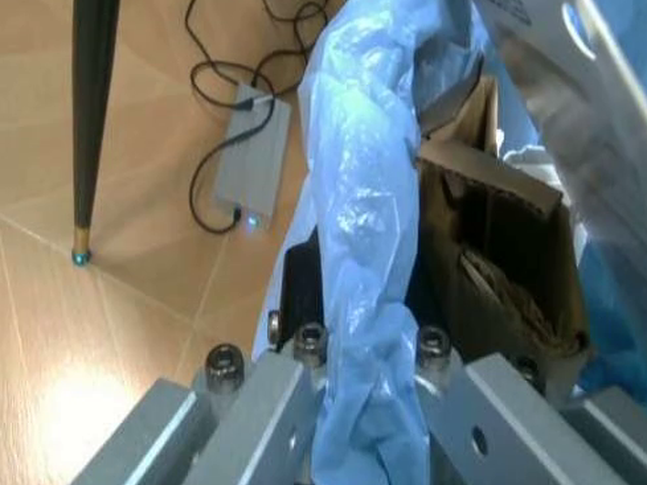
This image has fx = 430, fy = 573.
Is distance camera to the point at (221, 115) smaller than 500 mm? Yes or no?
no
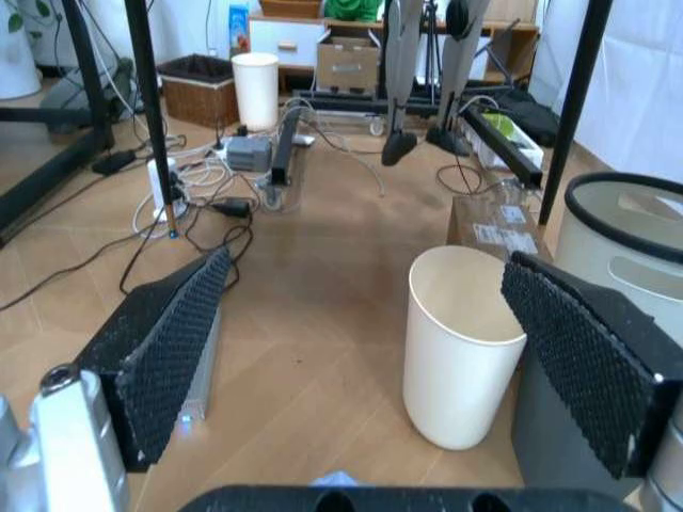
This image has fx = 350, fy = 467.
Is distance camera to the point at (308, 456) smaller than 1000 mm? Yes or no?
yes
